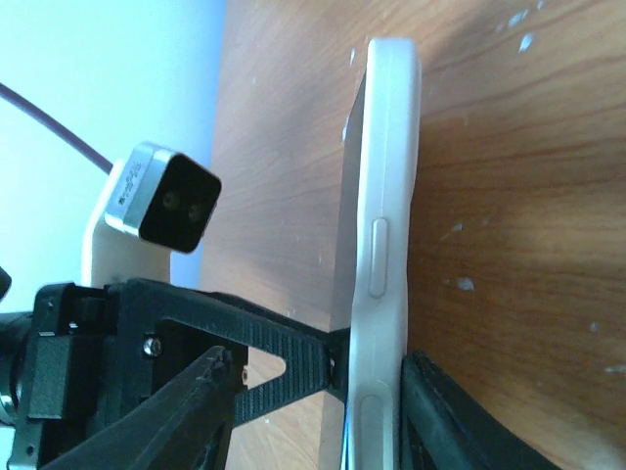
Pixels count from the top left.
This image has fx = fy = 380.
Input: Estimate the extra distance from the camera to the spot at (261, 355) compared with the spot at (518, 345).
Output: Roughly 7.5 inches.
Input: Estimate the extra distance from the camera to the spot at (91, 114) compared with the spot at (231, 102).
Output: Roughly 4.2 inches.
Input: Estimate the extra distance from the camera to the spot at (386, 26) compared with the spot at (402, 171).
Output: Roughly 3.3 inches.
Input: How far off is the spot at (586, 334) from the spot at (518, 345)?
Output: Roughly 0.7 inches.
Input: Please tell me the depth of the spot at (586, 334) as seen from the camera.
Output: Roughly 3.4 inches.
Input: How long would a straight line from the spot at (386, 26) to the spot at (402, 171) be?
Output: Roughly 4.6 inches.
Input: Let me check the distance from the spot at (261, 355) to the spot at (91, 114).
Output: Roughly 19.8 inches.
